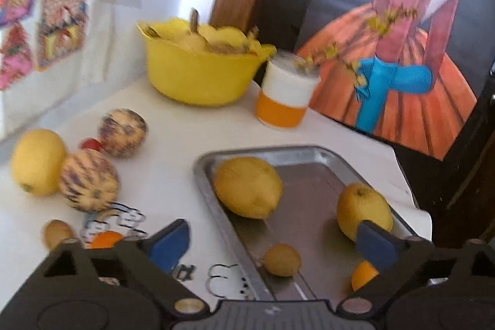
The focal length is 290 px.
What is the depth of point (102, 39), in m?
0.302
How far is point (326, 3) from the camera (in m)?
0.655
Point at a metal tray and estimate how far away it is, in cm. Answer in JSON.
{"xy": [209, 191], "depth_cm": 26.1}
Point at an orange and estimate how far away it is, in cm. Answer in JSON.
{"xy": [105, 239], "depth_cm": 16.4}
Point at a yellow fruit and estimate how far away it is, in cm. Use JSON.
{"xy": [37, 162], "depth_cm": 17.0}
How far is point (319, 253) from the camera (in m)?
0.252
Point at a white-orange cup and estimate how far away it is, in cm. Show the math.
Pixel: (286, 98)
Edges: (271, 125), (300, 57)
Size in pixels = √((300 − 271)² + (125 − 57)²) = 74 px
Physical size ≈ 11.2 cm
Depth = focal length × physical size / size in pixels = 290 × 11.2 / 74 = 43.9 cm
